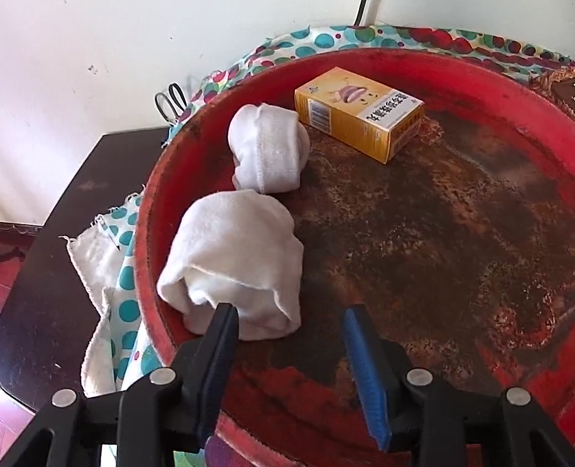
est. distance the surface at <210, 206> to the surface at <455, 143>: 19 cm
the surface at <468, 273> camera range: 17 cm
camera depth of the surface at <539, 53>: 33 cm
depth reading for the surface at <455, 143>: 23 cm
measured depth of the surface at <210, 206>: 15 cm
